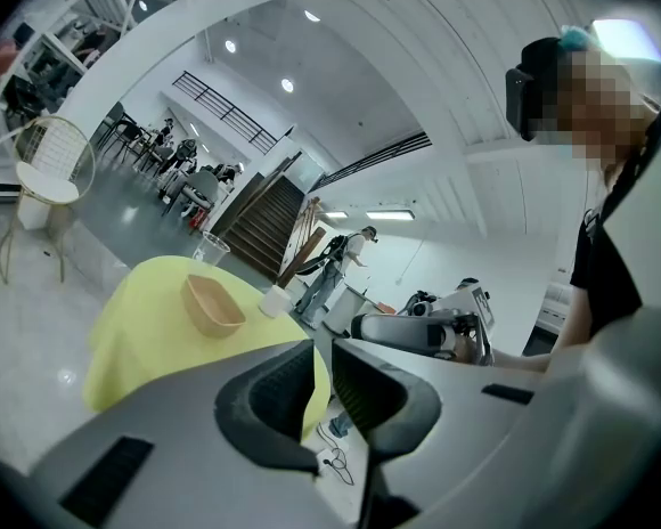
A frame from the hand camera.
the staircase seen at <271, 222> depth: 147 in.
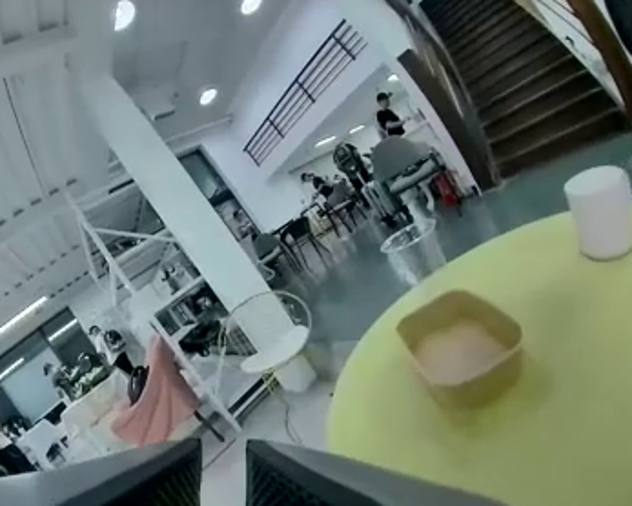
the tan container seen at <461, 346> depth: 14 in.
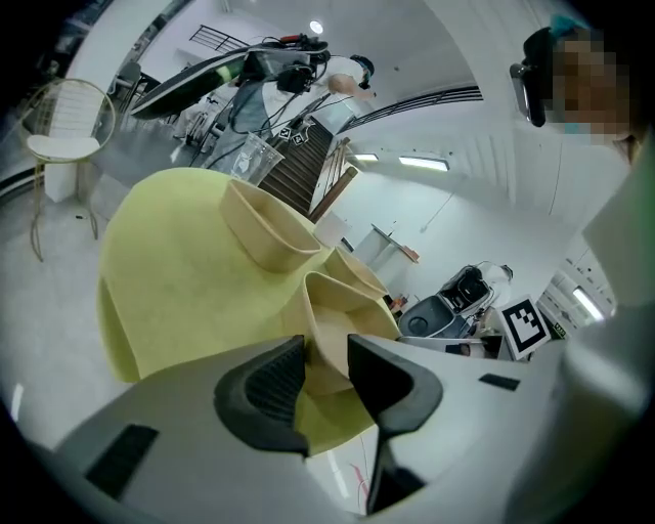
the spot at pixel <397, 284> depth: 93 in.
